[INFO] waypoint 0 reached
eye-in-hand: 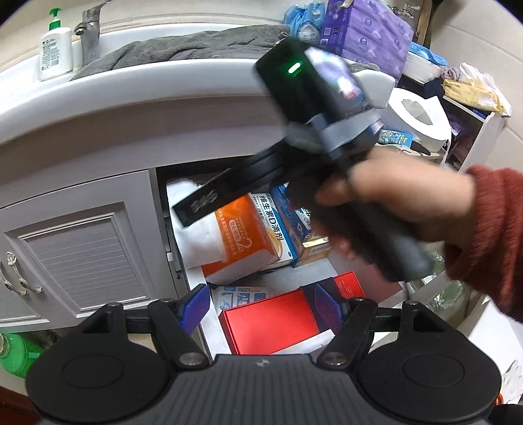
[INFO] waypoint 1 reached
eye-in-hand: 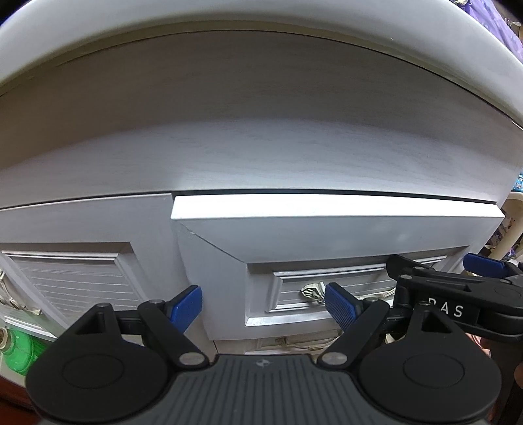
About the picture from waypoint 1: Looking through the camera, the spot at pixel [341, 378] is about 52 mm away.
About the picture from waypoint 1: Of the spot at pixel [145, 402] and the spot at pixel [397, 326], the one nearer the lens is the spot at pixel [145, 402].
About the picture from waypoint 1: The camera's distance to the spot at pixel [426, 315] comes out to 78 mm.
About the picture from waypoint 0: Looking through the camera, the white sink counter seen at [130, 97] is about 178 mm away.
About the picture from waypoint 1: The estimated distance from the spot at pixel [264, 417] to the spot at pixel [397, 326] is 75 mm.
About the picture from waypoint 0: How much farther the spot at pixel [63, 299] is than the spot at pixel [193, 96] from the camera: 145 mm.
